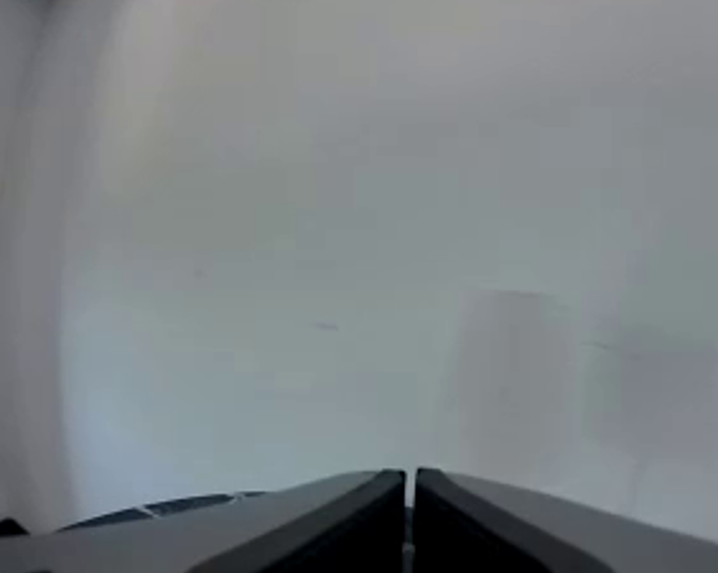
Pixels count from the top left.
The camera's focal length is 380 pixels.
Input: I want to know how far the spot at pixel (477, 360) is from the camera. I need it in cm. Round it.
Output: 56 centimetres
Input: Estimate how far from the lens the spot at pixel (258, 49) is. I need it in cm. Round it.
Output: 70 centimetres
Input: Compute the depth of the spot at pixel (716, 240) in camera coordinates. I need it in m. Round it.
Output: 0.43 metres
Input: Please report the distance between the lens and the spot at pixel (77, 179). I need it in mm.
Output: 891 millimetres
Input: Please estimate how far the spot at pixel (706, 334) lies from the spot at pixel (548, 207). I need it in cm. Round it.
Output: 32 centimetres
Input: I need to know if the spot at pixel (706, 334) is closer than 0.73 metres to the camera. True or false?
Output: True
